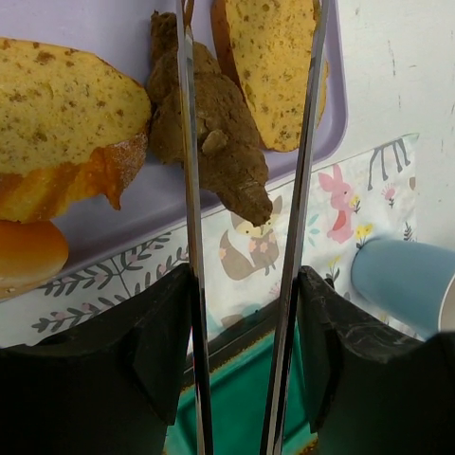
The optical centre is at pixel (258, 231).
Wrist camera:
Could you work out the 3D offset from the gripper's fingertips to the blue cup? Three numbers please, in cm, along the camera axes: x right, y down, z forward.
14.8, 2.9, 16.5
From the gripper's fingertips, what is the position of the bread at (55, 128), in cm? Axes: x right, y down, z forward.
-8.5, -6.2, 1.4
